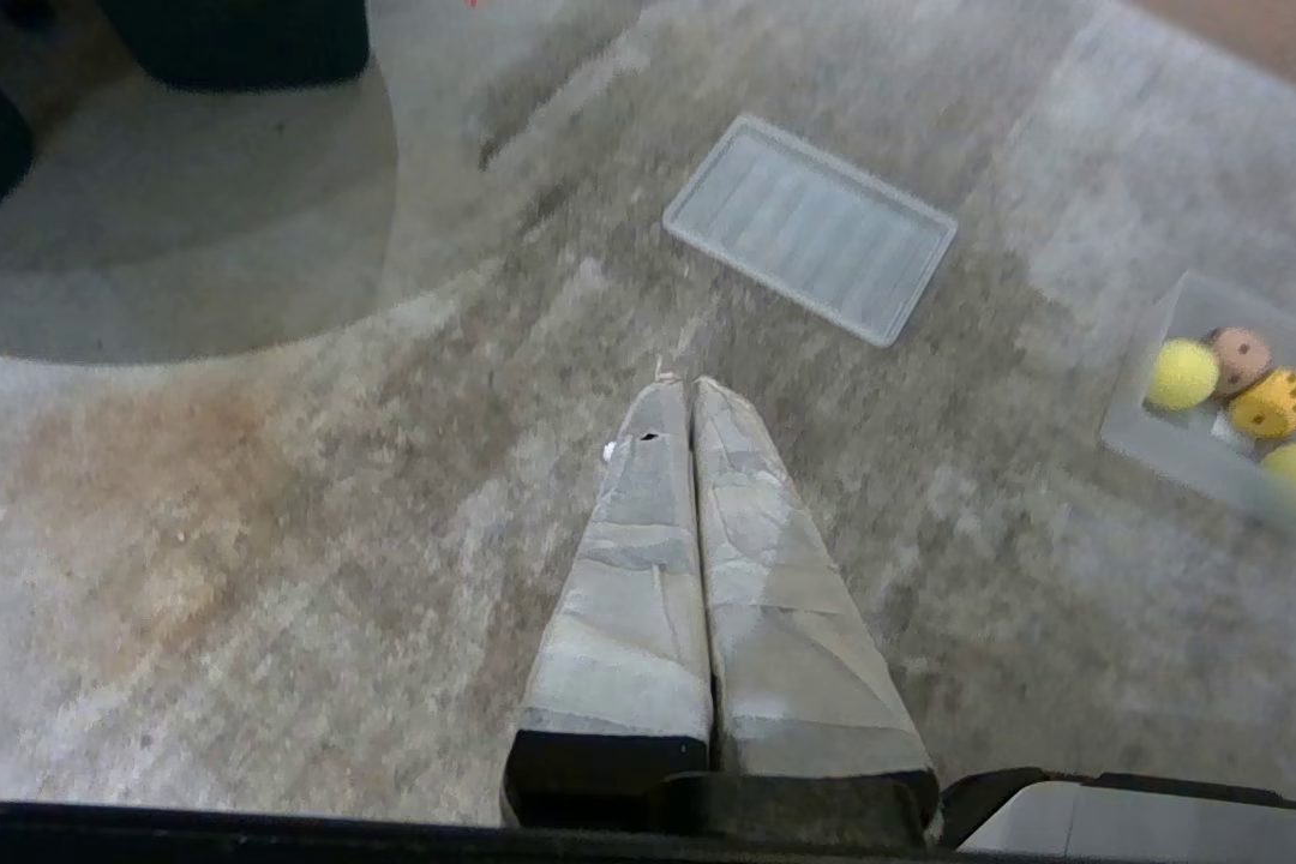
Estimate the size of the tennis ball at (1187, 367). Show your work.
Actual size ≈ 6.6 cm
Endpoints: (1175, 410), (1195, 342)
Apparent size = √((1195 - 1175)² + (410 - 342)²) = 71 px
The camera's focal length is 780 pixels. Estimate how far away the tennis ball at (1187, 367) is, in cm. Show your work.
Distance = focal length · actual size / apparent size = 780 · 6.6 / 71 = 72.5 cm
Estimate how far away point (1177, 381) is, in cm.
70.7
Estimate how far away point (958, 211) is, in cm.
83.0
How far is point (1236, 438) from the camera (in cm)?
74.3
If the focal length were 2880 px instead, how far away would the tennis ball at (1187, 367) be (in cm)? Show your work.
Distance = focal length · actual size / apparent size = 2880 · 6.6 / 71 = 267.7 cm
